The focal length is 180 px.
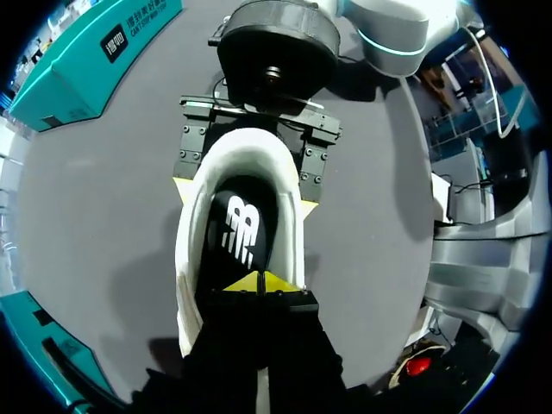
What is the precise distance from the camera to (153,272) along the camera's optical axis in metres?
0.17

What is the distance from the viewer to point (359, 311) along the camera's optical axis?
0.20 m

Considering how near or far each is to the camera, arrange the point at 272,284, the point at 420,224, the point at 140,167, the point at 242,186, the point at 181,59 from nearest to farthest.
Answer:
1. the point at 272,284
2. the point at 242,186
3. the point at 140,167
4. the point at 181,59
5. the point at 420,224

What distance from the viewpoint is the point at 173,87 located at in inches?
7.54

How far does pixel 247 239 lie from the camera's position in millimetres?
152

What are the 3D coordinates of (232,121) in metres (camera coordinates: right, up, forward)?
(-0.044, 0.101, 0.201)

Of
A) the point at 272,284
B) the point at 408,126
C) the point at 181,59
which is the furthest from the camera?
the point at 408,126

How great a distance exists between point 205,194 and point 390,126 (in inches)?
12.64

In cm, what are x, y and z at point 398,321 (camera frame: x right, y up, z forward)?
(23.5, -21.1, 21.7)

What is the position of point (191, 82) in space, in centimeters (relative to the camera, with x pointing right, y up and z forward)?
(-10.9, 17.3, 19.7)

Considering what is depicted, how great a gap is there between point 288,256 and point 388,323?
0.28m

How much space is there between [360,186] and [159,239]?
0.26 metres

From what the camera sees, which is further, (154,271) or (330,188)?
(330,188)

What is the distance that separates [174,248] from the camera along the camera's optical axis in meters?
0.17

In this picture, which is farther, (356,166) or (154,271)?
(356,166)

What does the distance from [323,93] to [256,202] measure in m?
0.20

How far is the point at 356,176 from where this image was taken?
223 mm

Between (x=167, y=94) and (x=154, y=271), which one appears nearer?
(x=154, y=271)

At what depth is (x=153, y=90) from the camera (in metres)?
0.19

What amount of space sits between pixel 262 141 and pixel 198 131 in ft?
0.25

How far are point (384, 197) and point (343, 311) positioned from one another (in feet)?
0.56

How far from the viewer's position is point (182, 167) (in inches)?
5.15

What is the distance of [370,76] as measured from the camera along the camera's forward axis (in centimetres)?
26.1
